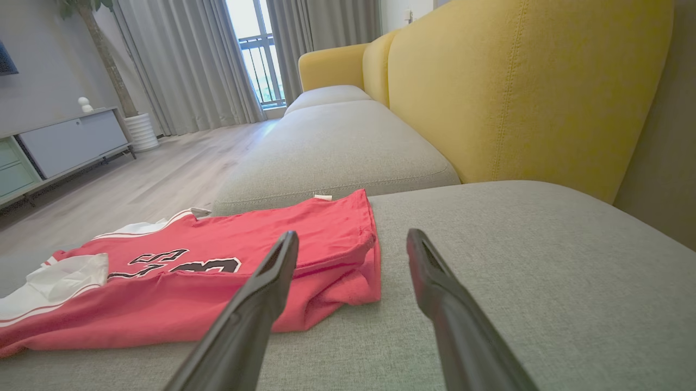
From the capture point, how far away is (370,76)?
1.96 metres

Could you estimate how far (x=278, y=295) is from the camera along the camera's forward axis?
83 millimetres

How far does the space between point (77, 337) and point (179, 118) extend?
400.1 cm

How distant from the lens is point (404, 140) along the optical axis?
2.260 ft

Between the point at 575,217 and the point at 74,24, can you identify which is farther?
the point at 74,24

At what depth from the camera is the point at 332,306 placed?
0.21 meters

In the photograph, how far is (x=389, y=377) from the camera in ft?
0.54

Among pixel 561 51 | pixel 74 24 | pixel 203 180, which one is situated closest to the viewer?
pixel 561 51

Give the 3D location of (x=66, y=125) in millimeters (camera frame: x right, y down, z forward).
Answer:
(-2112, -691, 1907)

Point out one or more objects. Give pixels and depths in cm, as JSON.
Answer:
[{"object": "jersey", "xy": [217, 282], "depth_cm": 22.4}]

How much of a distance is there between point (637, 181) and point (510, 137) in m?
0.29

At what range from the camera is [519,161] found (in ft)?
1.63

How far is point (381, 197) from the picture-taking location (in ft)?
1.33

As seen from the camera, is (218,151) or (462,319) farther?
(218,151)

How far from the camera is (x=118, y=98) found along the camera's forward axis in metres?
2.78

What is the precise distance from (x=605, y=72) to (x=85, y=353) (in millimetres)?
746

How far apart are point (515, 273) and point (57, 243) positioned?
1866mm

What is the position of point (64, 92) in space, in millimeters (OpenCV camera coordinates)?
(-2511, -1104, 2231)
